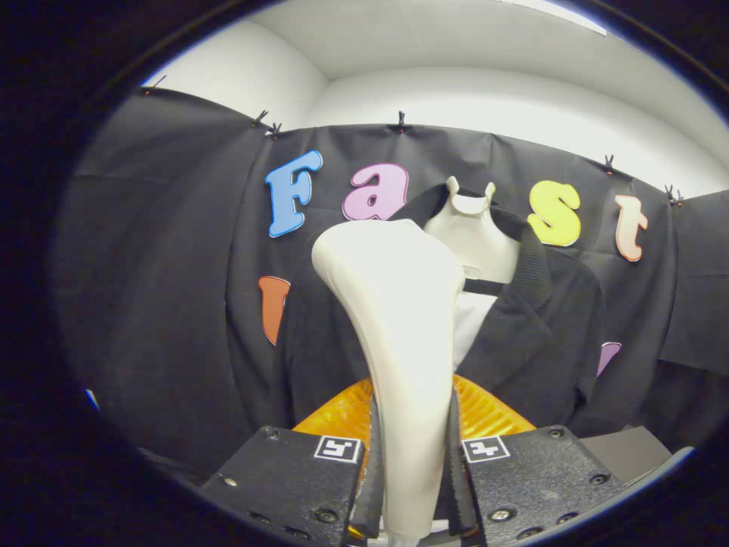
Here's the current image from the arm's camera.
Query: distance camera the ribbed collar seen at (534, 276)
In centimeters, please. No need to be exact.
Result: That's 19 cm.
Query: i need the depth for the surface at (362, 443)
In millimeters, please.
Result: I'd estimate 67 mm.
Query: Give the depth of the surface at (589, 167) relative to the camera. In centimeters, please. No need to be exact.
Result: I'd say 49 cm.
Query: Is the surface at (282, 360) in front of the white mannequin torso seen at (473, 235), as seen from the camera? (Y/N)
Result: N.
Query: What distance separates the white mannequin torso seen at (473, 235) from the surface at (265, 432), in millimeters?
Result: Straight line: 253 mm.
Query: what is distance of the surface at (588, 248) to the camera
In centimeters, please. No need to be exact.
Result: Roughly 50 cm from the viewpoint.
